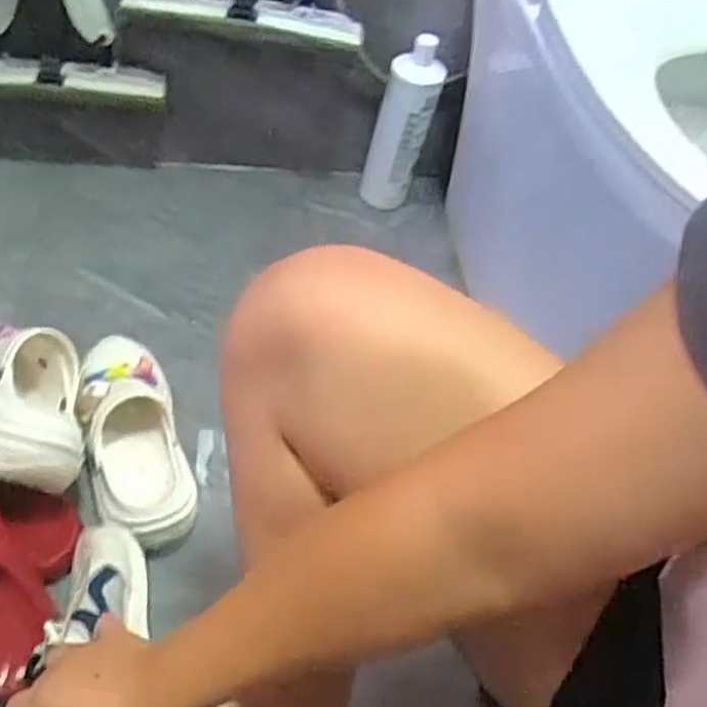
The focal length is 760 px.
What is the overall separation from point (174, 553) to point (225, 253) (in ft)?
1.56

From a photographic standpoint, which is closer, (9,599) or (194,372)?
(9,599)

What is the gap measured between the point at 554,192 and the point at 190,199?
54.5 cm

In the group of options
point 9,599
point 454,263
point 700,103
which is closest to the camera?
point 9,599

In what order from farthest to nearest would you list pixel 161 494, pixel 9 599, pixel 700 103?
pixel 700 103 > pixel 161 494 > pixel 9 599

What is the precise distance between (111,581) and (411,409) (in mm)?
340

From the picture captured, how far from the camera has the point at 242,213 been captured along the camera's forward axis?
116.0 cm

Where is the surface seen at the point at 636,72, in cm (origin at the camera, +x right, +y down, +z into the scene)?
(32.1, -32.5, 93.0)

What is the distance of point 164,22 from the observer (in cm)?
97.5

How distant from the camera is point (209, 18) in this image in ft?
3.19

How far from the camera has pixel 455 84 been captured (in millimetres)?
1122

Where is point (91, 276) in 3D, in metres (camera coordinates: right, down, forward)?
(-0.363, -0.107, 1.019)

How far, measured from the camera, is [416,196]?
1212 mm

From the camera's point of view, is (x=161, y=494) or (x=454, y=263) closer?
(x=161, y=494)

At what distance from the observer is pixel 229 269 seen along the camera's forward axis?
1.09 m

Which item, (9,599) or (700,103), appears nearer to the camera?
(9,599)

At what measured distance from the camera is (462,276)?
4.052ft

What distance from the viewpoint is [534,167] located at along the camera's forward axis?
1.15 metres

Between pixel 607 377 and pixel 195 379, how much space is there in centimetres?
68.8

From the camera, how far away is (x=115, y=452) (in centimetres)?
78.0

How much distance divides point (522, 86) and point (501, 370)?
739mm

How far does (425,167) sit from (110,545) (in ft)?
2.47

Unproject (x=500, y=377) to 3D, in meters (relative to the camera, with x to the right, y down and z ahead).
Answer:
(0.084, 0.013, 0.463)
